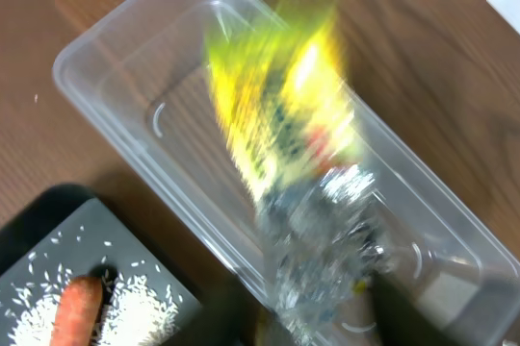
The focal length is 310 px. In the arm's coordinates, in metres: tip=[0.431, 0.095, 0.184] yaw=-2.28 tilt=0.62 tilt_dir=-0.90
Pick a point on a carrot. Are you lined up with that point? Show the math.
Carrot: pixel (82, 296)
Going straight down, the gripper lands at: (273, 243)
Offset right in the picture ≈ -0.146 m
Offset up in the picture ≈ -0.040 m
Picture right, in the arm's axes = (cos(yaw), sin(yaw)) = (cos(-2.28), sin(-2.28)) = (-0.651, -0.759)
Picture up, in the arm's axes = (-sin(yaw), cos(yaw)) = (0.759, -0.651)
Move = offset right × picture right + offset up × picture up = -0.146 × (-0.651, -0.759) + (-0.040) × (0.759, -0.651) = (0.065, 0.137) m
New position = tip + move = (0.431, 0.095) + (0.065, 0.137) = (0.496, 0.232) m
Distance to move = √(0.065² + 0.137²) = 0.152 m
Lined up (within 0.02 m)? 0.152 ≥ 0.02, so no
